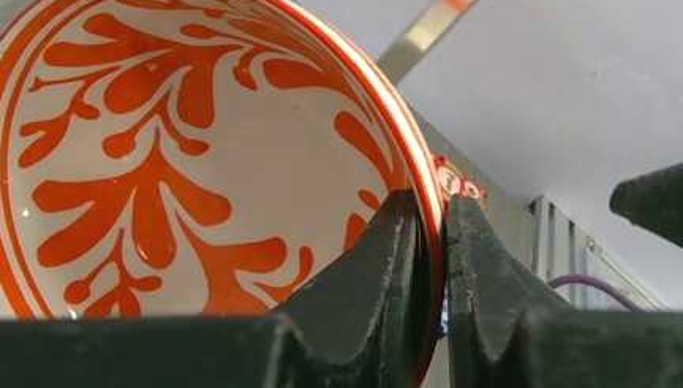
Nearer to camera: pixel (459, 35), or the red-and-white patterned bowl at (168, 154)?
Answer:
The red-and-white patterned bowl at (168, 154).
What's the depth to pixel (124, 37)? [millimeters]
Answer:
About 162 millimeters.
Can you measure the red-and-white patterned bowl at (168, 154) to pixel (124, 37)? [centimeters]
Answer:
About 3.6 centimeters.
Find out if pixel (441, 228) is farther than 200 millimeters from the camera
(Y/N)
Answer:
N.
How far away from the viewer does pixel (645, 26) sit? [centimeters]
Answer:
About 55.3 centimeters.
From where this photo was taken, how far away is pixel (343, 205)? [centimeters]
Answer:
About 18.0 centimeters.
